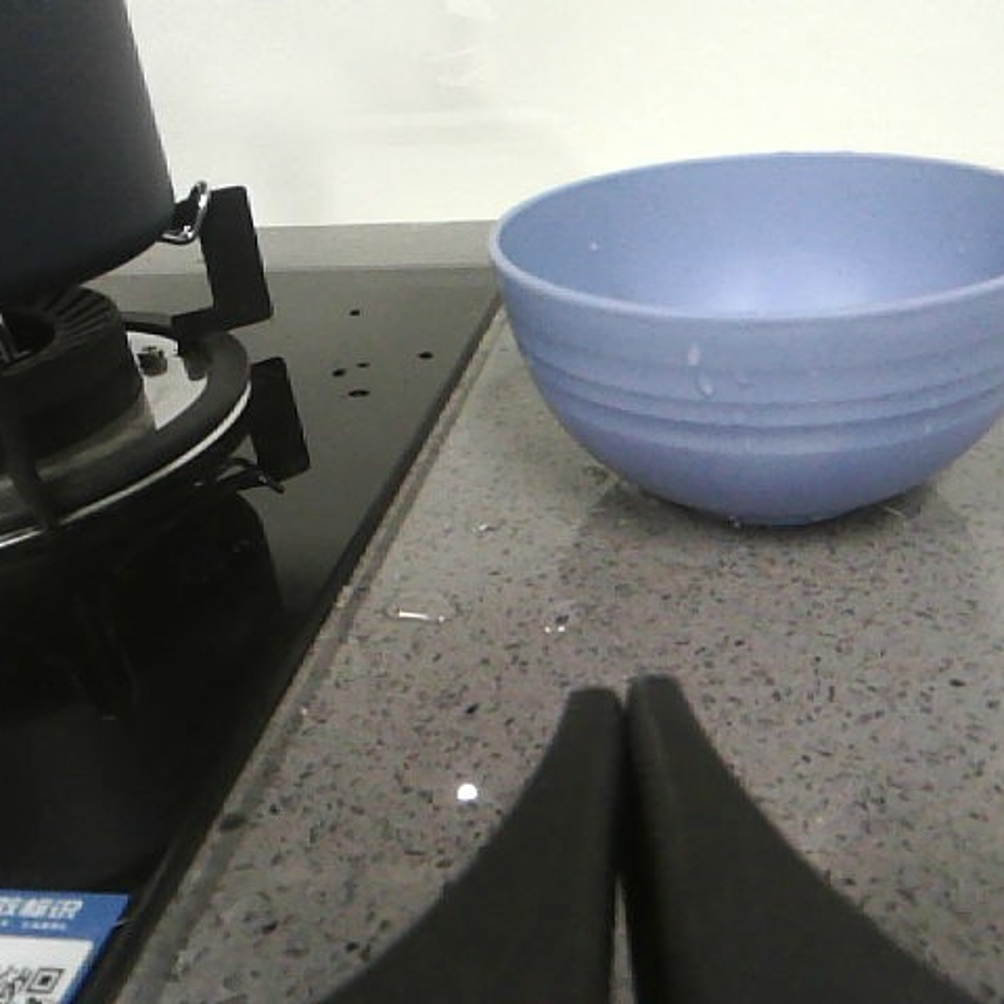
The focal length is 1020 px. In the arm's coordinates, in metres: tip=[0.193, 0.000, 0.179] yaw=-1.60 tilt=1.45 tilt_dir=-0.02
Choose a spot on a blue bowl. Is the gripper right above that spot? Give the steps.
Blue bowl: at (789, 337)
Spot straight below the gripper: below the picture
Error right in the picture ≈ 0.035 m
Error up in the picture ≈ 0.102 m
Picture right, in the arm's axes = (cos(yaw), sin(yaw)) = (cos(-1.60), sin(-1.60)) = (-0.029, -1.000)
Picture up, in the arm's axes = (-sin(yaw), cos(yaw)) = (1.000, -0.029)
Move = error right · picture right + error up · picture up = 0.035 · (-0.029, -1.000) + 0.102 · (1.000, -0.029) = (0.101, -0.038) m
Target = tip + move = (0.193, 0.000) + (0.101, -0.038) = (0.294, -0.038) m
Length of the move = √(0.101² + (-0.038)²) = 0.108 m
Lined up (within 0.02 m)? 0.108 ≥ 0.02, so no
